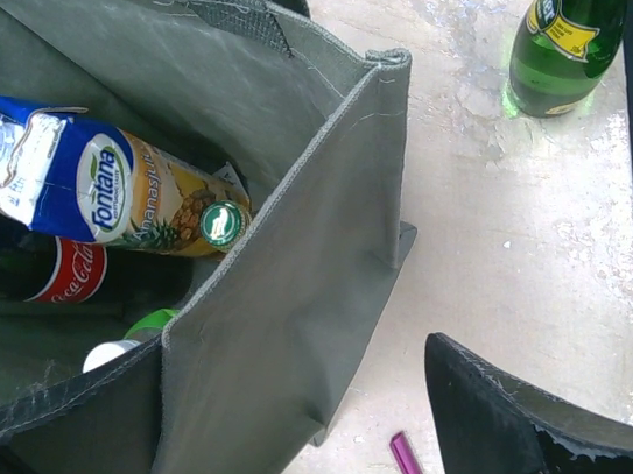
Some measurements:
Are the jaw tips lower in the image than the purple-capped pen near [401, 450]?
no
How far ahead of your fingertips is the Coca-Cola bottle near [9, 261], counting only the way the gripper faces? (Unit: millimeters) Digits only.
114
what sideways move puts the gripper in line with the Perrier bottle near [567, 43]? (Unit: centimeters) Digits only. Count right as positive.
+16.2
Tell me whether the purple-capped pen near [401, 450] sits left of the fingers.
no
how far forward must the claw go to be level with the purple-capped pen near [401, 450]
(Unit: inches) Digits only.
2.5
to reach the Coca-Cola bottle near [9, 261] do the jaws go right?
no
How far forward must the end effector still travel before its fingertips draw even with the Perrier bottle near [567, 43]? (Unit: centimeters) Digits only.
21.2
